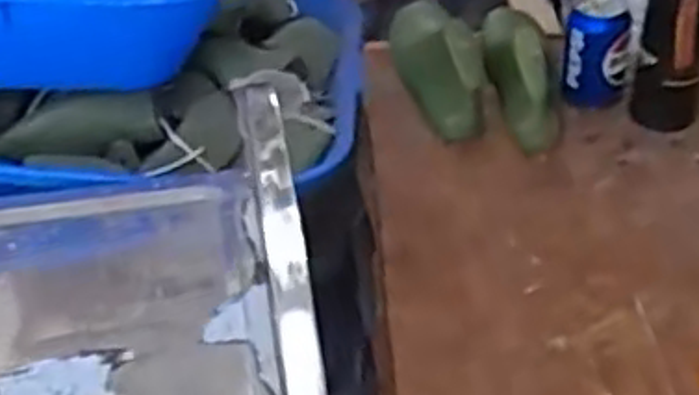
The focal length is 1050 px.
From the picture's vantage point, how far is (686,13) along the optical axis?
991 mm

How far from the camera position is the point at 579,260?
93.8 cm

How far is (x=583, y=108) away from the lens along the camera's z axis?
1143mm

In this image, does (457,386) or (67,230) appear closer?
(457,386)

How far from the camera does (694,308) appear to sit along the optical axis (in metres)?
0.886

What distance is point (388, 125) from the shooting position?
1.137m

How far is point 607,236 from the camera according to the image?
0.966 metres

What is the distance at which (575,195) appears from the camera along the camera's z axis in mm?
1019

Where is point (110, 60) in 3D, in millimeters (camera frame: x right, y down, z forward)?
(-247, -142, 1091)

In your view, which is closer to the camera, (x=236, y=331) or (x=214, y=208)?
(x=236, y=331)

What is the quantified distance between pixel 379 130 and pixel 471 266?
0.826 ft

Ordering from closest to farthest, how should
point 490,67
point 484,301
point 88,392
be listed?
1. point 88,392
2. point 484,301
3. point 490,67

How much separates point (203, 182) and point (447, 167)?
0.807ft

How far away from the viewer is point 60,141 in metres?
1.135

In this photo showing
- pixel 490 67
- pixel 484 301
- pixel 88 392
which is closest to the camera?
pixel 88 392

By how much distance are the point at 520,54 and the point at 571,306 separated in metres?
0.279

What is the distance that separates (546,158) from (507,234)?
0.443 ft

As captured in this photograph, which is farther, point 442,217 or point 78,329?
point 442,217

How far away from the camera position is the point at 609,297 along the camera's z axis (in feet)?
2.954

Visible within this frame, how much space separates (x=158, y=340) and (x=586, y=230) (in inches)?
15.96

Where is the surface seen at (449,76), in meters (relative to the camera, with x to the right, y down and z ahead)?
(0.106, -0.128, 1.104)

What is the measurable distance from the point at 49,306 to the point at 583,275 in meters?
0.463

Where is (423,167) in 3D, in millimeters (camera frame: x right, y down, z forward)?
(75, -30, 1054)
